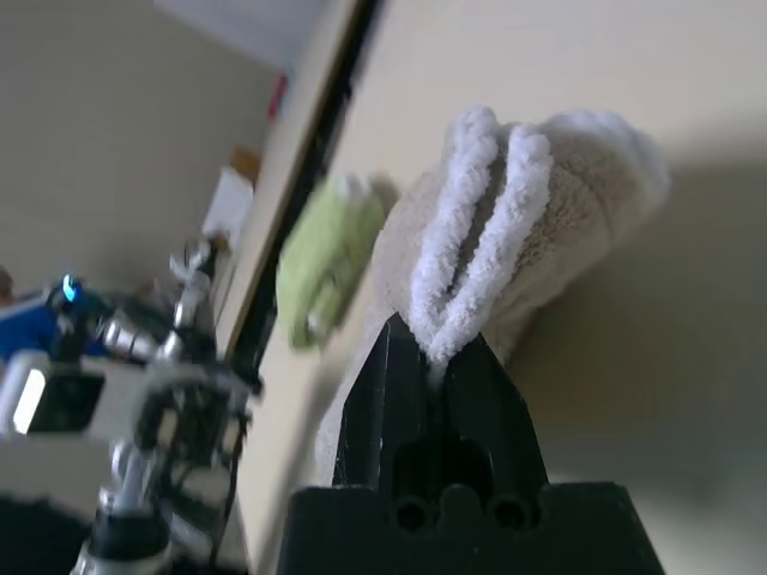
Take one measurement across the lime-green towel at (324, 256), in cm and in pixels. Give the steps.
Real size ≈ 16.4 cm
Opposite edges: (287, 339), (359, 180)
Size in pixels = √((359 − 287)² + (339 − 180)²) = 175 px
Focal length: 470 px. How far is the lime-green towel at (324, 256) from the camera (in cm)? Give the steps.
Distance = focal length × real size ÷ size in pixels = 470 × 16.4 ÷ 175 = 44.0 cm
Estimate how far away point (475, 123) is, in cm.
10.8
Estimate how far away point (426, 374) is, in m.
0.10
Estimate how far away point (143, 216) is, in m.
2.06
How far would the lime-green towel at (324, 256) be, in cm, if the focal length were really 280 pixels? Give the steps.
Distance = focal length × real size ÷ size in pixels = 280 × 16.4 ÷ 175 = 26.2 cm
